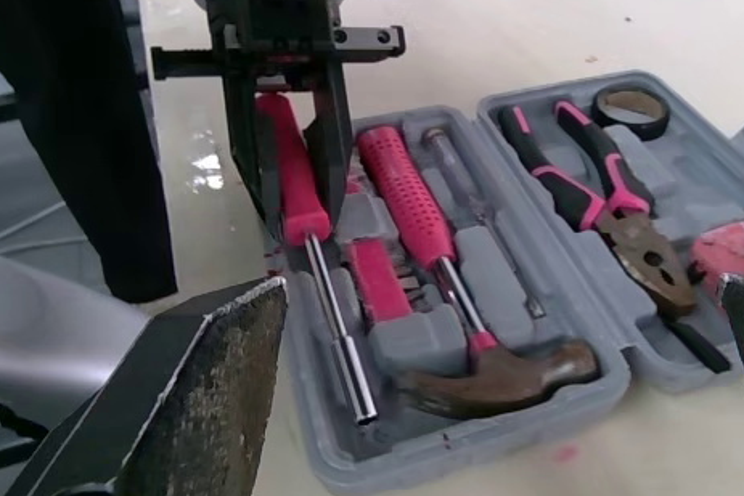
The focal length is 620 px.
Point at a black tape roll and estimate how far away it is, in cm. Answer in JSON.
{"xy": [616, 101], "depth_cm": 37.0}
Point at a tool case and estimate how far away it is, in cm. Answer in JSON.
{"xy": [709, 178], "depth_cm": 32.7}
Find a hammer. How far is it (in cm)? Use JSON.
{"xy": [505, 382], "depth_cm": 23.5}
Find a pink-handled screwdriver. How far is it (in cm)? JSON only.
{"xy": [306, 219], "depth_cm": 26.4}
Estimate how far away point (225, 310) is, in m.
0.078
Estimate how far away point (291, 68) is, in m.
0.264
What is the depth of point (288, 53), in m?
0.248
